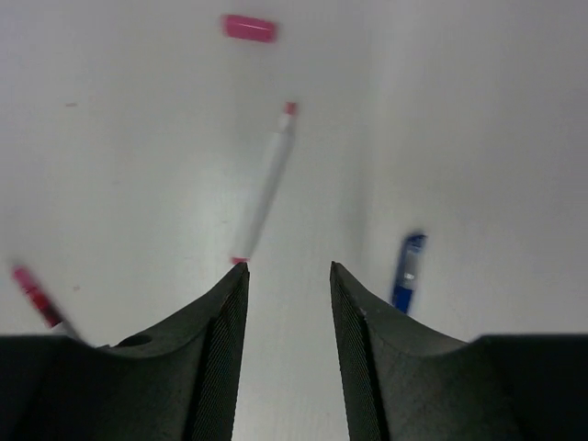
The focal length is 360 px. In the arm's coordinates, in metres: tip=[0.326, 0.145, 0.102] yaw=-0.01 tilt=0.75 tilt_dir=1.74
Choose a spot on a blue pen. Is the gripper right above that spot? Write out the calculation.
Blue pen: pixel (413, 243)
Going straight down, the gripper lands at: (311, 234)
Offset right in the image ≈ 0.066 m
Offset up in the image ≈ -0.004 m
Image right, in the arm's axes = (cos(yaw), sin(yaw)) = (cos(-0.01), sin(-0.01)) = (1.000, -0.010)
Image up, in the arm's axes = (-sin(yaw), cos(yaw)) = (0.010, 1.000)
Move = offset right * image right + offset up * image up = 0.066 * (1.000, -0.010) + (-0.004) * (0.010, 1.000) = (0.066, -0.005) m
Goal = tip + move = (0.326, 0.145) + (0.066, -0.005) = (0.392, 0.140) m
Distance to move = sqrt(0.066^2 + (-0.005)^2) = 0.066 m
Lined up (within 0.02 m)? 0.066 >= 0.02, so no
